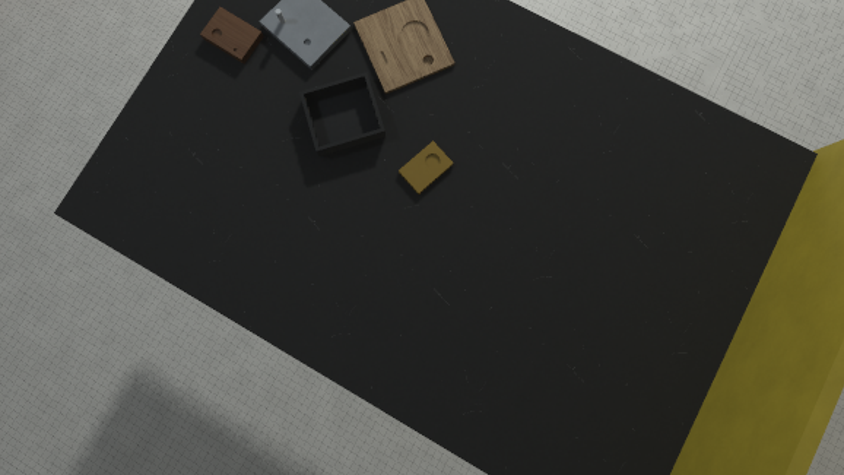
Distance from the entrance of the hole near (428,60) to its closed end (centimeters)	0.8cm
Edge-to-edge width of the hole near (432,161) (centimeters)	2.5cm
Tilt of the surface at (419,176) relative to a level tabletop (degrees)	0°
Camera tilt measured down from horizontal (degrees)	84°
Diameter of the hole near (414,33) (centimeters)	4.7cm
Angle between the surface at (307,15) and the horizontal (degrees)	0°
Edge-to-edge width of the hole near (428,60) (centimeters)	1.8cm
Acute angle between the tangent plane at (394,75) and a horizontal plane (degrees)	0°
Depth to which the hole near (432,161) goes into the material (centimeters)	0.4cm
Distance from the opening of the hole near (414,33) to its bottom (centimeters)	0.3cm
